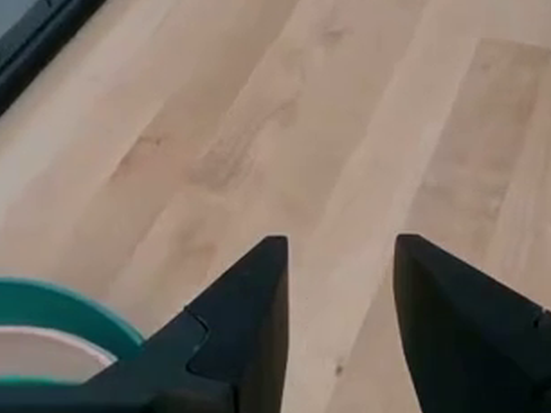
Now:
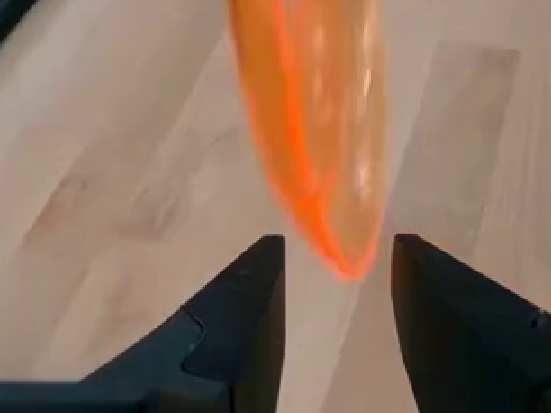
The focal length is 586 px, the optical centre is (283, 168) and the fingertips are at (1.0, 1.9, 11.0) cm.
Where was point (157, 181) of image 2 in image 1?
[225, 139]
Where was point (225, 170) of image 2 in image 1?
[284, 134]
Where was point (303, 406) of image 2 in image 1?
[338, 334]
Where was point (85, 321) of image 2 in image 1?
[156, 254]
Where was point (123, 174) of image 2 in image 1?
[195, 131]
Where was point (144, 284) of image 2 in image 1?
[211, 225]
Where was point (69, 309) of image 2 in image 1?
[143, 241]
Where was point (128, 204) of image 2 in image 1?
[199, 157]
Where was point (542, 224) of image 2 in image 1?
out of view
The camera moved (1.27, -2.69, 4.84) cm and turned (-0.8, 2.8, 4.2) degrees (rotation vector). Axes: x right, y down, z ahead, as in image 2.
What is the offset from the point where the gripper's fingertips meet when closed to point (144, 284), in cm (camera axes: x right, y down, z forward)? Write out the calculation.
Same point in image 1: (211, 225)
Lens distortion: small
With the camera's turn undone = (211, 225) rotated by (0.8, -2.8, -4.2) degrees = (186, 223)
Disparity in y = 223 - 284 = -61 px
Pixels from centre = 223 - 168 = 55 px
Depth = (focal length × move down - pixels from centre × move ahead) / disparity = (586 × (-2.69) - 55 × 4.84) / (-61) = (-1576.34 - 266.2) / (-61) = -1842.54 / (-61) = 30.2 cm
Right of the camera = (x - centre x) × depth / focal length = (144 - 283) × 30.2 / 586 = -7.2 cm
Down from the camera = (y - centre y) × depth / focal length = (284 - 168) × 30.2 / 586 = 6.0 cm
From the fingertips = (right, down, depth) - fingertips = (-7.2, 6.0, 30.2) - (1.0, 1.9, 11.0) = (-8.2, 4.1, 19.2) cm
Would the fingertips close on that exact spot? no
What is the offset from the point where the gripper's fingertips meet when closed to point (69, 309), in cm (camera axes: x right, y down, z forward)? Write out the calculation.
Same point in image 1: (143, 241)
Lens distortion: small
With the camera's turn undone = (143, 241) rotated by (0.8, -2.8, -4.2) degrees = (118, 245)
Disparity in y = 245 - 309 = -64 px
Pixels from centre = 245 - 168 = 77 px
Depth = (focal length × move down - pixels from centre × move ahead) / disparity = (586 × (-2.69) - 77 × 4.84) / (-64) = (-1576.34 - 372.68) / (-64) = -1949.02 / (-64) = 30.5 cm
Right of the camera = (x - centre x) × depth / focal length = (69 - 283) × 30.5 / 586 = -11.1 cm
Down from the camera = (y - centre y) × depth / focal length = (309 - 168) × 30.5 / 586 = 7.3 cm
From the fingertips = (right, down, depth) - fingertips = (-11.1, 7.3, 30.5) - (1.0, 1.9, 11.0) = (-12.1, 5.4, 19.5) cm
Would the fingertips close on that exact spot? no
